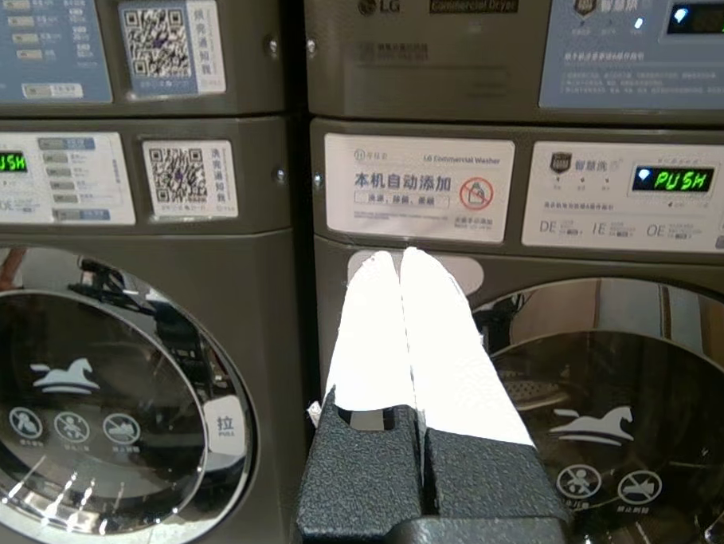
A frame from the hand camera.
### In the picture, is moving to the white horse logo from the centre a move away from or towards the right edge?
away from

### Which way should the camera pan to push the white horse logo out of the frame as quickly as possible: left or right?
right

